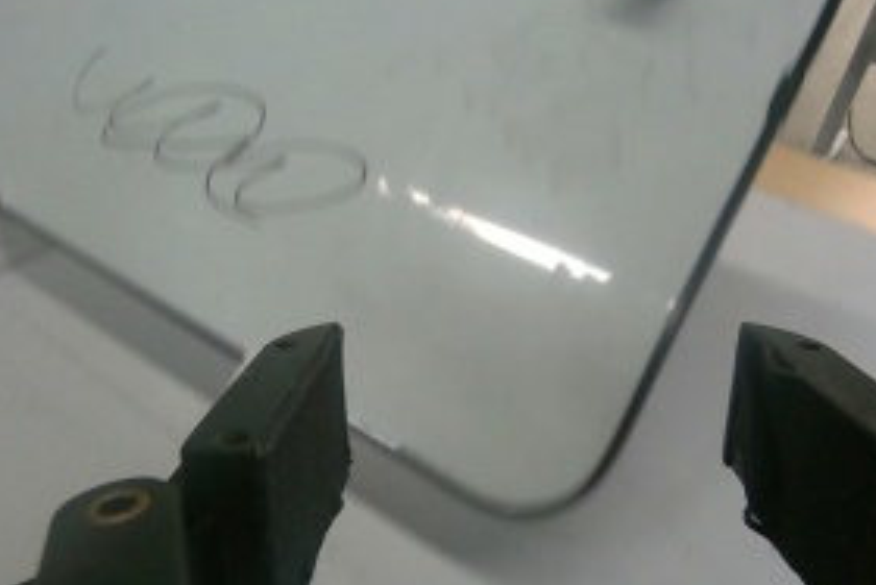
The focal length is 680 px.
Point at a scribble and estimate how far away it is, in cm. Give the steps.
Location: (164, 120)
Endpoints: (196, 173), (244, 88)
Span in the image = √((244 - 196)² + (173 - 88)²) = 98 px
True span ≈ 3.7 cm
Distance = focal length × true span / span in the image = 680 × 3.7 / 98 = 25.7 cm
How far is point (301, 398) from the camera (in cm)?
8.1
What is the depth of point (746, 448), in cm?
9.6
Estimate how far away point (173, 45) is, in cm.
27.2
